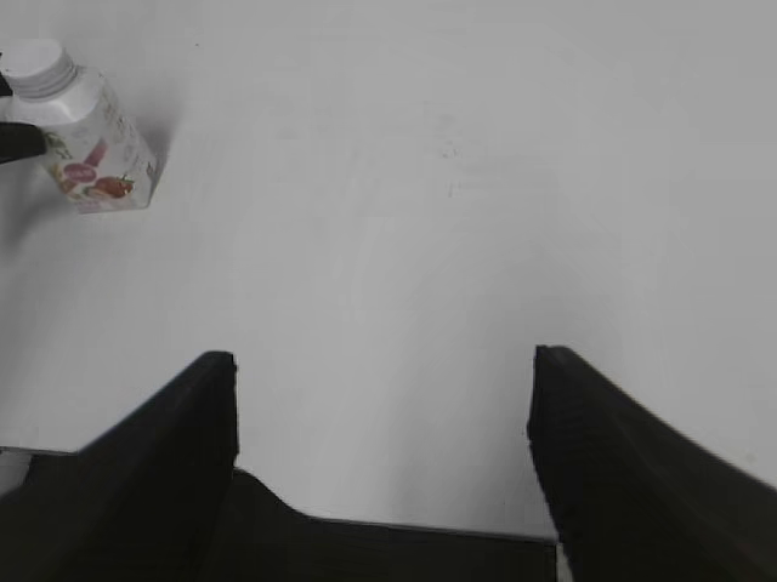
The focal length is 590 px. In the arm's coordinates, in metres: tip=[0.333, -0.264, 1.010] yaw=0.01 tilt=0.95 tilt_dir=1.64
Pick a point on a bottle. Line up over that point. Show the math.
Bottle: pixel (98, 158)
Going straight down, the gripper lands at: (416, 528)
Gap right in the picture ≈ -0.194 m
Gap up in the picture ≈ 0.220 m
Picture right, in the arm's axes = (cos(yaw), sin(yaw)) = (cos(0.01), sin(0.01)) = (1.000, 0.010)
Picture up, in the arm's axes = (-sin(yaw), cos(yaw)) = (-0.010, 1.000)
Move = gap right × picture right + gap up × picture up = -0.194 × (1.000, 0.010) + 0.220 × (-0.010, 1.000) = (-0.196, 0.218) m
Target = tip + move = (0.333, -0.264) + (-0.196, 0.218) = (0.137, -0.046) m
Length of the move = √((-0.196)² + 0.218²) = 0.293 m
Already lined up (within 0.02 m)? 0.293 ≥ 0.02, so no
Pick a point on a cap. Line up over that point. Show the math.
Cap: pixel (37, 66)
Going straight down, the gripper lands at: (416, 528)
Gap right in the picture ≈ -0.203 m
Gap up in the picture ≈ 0.235 m
Picture right, in the arm's axes = (cos(yaw), sin(yaw)) = (cos(0.01), sin(0.01)) = (1.000, 0.010)
Picture up, in the arm's axes = (-sin(yaw), cos(yaw)) = (-0.010, 1.000)
Move = gap right × picture right + gap up × picture up = -0.203 × (1.000, 0.010) + 0.235 × (-0.010, 1.000) = (-0.205, 0.233) m
Target = tip + move = (0.333, -0.264) + (-0.205, 0.233) = (0.128, -0.031) m
Length of the move = √((-0.205)² + 0.233²) = 0.310 m
Already lined up (within 0.02 m)? 0.310 ≥ 0.02, so no
